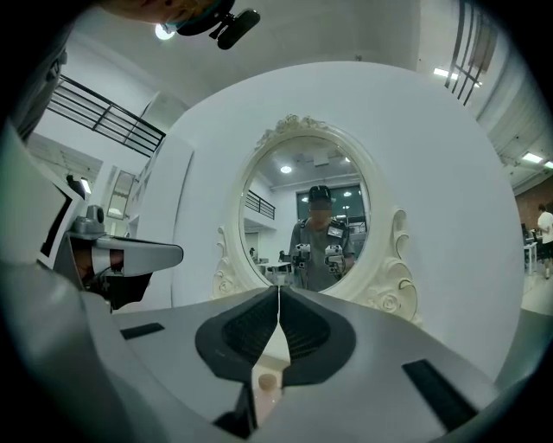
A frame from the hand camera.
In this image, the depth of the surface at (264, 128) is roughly 21.6 inches.
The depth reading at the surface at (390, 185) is 11.2 inches.
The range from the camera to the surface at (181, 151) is 32.6 inches.
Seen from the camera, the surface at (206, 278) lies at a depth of 20.7 inches.
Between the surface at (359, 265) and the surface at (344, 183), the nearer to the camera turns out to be the surface at (359, 265).
